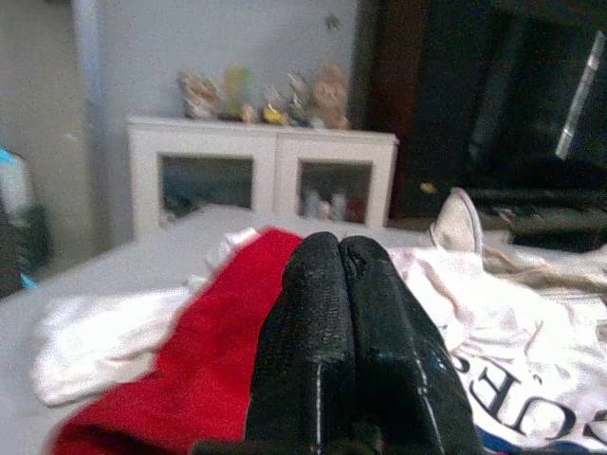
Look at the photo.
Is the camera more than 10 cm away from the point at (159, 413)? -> Yes.
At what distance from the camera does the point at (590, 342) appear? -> 32.4 cm.
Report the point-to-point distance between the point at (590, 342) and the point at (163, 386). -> 33.8 cm.
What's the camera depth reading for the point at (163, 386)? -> 21.0 cm.
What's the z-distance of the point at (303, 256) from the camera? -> 8.0 cm.
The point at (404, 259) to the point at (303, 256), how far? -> 29.2 cm.
